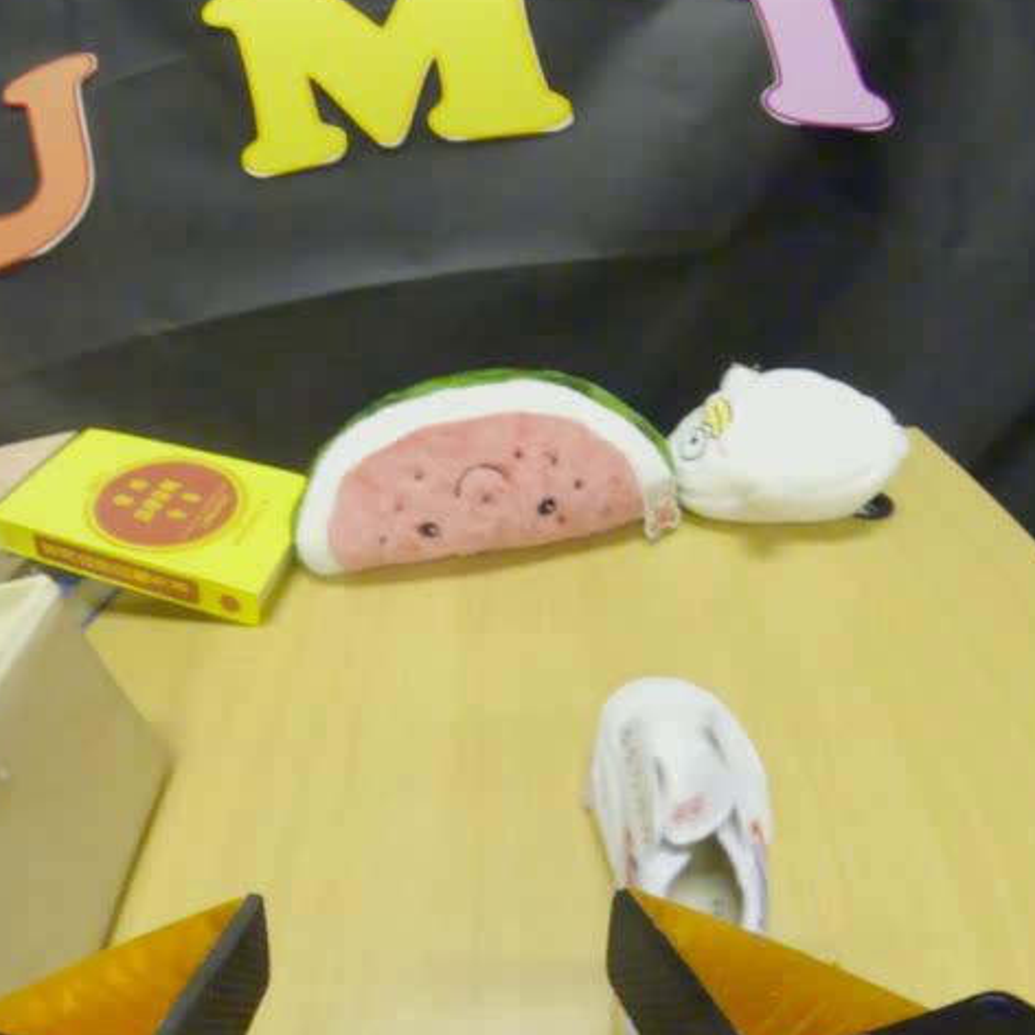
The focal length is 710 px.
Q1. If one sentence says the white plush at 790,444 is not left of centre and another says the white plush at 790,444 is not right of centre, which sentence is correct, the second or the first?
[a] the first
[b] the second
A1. a

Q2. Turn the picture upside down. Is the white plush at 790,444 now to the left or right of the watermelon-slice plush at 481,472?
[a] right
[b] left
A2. b

